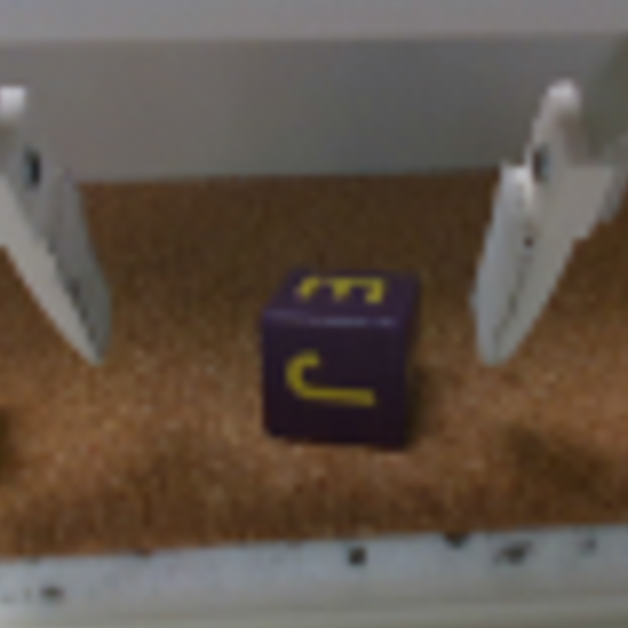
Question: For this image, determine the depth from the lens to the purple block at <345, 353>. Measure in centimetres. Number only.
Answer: 19.7

